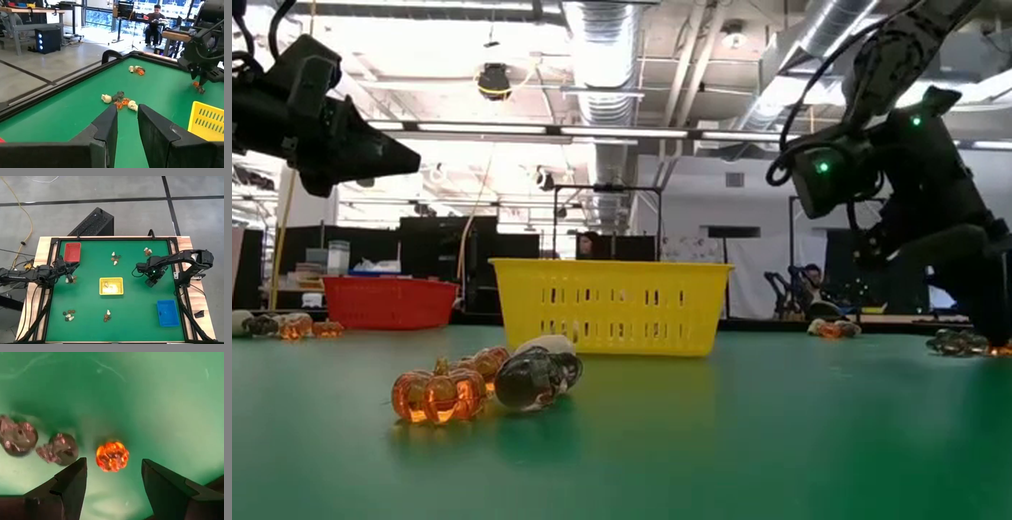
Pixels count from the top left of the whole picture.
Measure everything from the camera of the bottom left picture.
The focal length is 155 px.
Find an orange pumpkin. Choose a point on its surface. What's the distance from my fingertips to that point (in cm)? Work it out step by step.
Where the fingertips would meet: at (115, 464), depth ≈ 10.9 cm
Orange pumpkin: at (112, 456), depth ≈ 10.2 cm
Ahead = object depth − fingertip depth = 10.2 − 10.9 = -0.7 cm
Right of the fingertips ≈ -0.3 cm
Down from the fingertips ≈ -0.7 cm
Distance = √(ahead² + right² + down²) = √((-0.7)² + (-0.3)² + (-0.7)²) = 1.0 cm
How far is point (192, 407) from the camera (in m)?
0.096
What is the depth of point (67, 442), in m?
0.096
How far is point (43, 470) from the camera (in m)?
0.115
